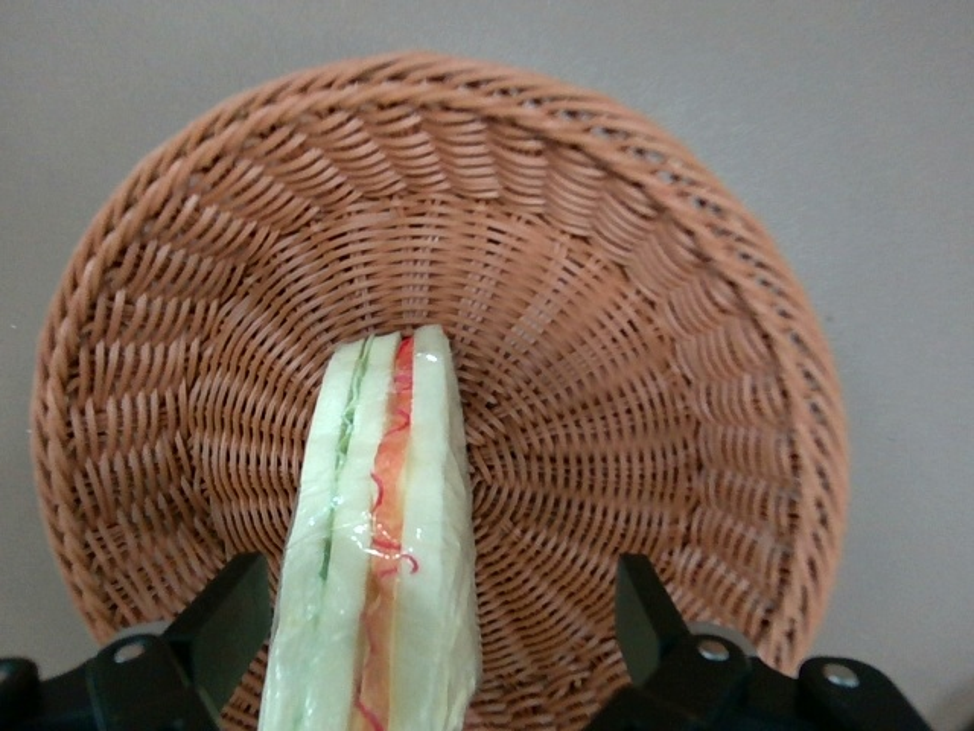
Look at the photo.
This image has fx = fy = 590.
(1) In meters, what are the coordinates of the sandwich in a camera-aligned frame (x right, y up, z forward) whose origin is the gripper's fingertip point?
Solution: (-0.022, 0.000, 0.013)
